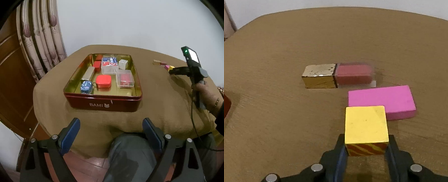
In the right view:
The point at (295, 38) sits 272 millimetres from the camera.
The matte yellow cube at pixel (366, 125) sits 98 millimetres from the camera.
The point at (378, 28) sits 249 millimetres from the camera.
The point at (302, 147) sits 130 millimetres from the camera.
The point at (403, 28) sits 241 millimetres from the camera.
The point at (310, 139) sits 134 millimetres from the camera.
